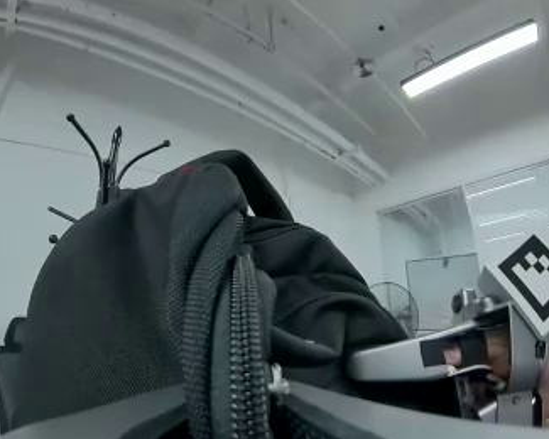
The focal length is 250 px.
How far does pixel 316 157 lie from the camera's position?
10.555 feet

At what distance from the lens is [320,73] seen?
9.140 ft

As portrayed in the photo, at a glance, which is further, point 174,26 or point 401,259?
point 401,259

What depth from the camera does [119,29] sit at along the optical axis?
119.7 centimetres

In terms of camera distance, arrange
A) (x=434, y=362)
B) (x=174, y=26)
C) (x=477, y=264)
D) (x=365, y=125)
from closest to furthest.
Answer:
(x=434, y=362), (x=174, y=26), (x=477, y=264), (x=365, y=125)

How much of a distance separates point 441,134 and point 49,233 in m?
3.795

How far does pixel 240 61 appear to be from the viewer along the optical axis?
2439 millimetres

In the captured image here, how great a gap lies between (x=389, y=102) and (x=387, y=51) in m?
0.750

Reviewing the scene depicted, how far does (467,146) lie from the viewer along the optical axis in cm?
258.0

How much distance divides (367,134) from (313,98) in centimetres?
96.6

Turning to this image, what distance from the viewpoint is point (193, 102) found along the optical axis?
212.3 cm

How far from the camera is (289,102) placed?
195.4cm

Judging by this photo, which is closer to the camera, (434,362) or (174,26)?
(434,362)

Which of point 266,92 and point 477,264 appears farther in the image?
point 477,264

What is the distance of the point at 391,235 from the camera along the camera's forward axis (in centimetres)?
325.2

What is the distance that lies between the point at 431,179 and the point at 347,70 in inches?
61.70

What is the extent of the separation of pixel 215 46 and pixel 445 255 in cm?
339.2

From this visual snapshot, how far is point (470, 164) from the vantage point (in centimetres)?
253.3

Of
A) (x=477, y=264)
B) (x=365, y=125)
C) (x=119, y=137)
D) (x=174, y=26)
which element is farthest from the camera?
(x=365, y=125)

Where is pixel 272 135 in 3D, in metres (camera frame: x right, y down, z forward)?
(-0.009, -0.903, 2.733)

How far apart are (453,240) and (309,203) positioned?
1.784 metres

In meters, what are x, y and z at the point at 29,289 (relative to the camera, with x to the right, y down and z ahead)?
(-1.253, 0.326, 0.929)

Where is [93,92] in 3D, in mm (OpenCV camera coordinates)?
(-1256, -967, 1502)
